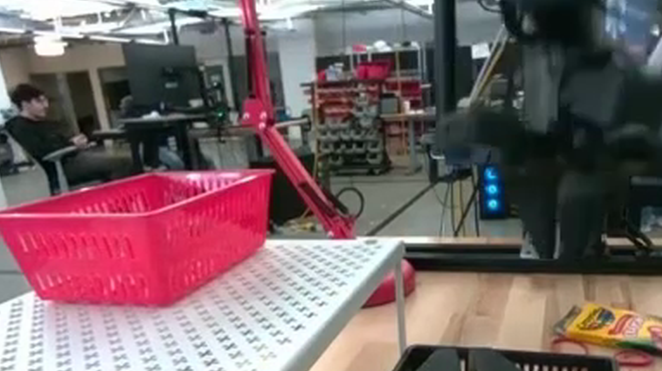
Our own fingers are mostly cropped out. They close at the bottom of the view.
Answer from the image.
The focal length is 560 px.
[request] Which way is the basket located at [121, 242], left or right of the gripper jaws?
[reply] left
[request] How far forward, along the gripper's axis, is the basket located at [121, 242] from the tips of the jaws? (Unit: meters)
[reply] 0.196
